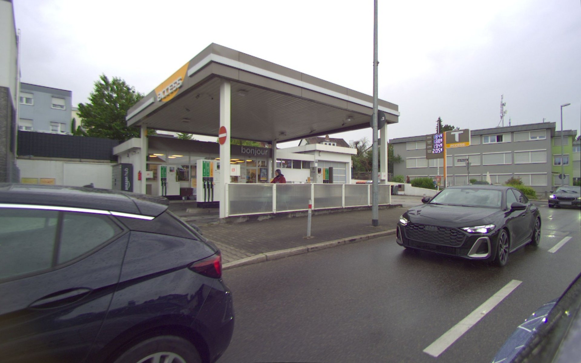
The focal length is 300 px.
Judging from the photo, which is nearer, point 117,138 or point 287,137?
point 287,137

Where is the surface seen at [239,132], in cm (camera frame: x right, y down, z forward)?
(-309, -287, 1963)

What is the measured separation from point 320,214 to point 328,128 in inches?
330

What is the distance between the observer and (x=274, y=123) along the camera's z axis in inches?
682

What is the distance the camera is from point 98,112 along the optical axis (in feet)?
77.2

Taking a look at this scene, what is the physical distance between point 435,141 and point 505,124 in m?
35.7

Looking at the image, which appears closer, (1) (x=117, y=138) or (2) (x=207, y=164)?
(2) (x=207, y=164)

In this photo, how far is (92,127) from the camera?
970 inches

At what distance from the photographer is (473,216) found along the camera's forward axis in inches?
210

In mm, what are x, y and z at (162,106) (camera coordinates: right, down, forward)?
(-5254, -2914, 12695)

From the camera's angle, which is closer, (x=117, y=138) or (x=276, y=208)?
(x=276, y=208)

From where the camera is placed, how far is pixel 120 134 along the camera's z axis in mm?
24914

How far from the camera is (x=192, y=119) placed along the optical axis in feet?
52.3

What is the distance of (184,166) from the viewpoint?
22129mm

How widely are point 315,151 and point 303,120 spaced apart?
9464mm

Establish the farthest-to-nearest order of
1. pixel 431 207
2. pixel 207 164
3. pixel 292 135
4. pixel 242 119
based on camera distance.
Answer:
pixel 292 135
pixel 242 119
pixel 207 164
pixel 431 207

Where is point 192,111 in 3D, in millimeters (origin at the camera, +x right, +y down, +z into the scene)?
(-4536, -3082, 14517)

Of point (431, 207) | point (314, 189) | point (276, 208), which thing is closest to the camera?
point (431, 207)

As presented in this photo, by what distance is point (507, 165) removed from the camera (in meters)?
45.4

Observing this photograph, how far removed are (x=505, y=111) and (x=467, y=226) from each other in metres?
55.8

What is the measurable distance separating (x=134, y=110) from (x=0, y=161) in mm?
5692

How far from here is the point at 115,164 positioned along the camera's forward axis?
717 inches

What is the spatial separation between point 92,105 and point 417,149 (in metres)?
49.4
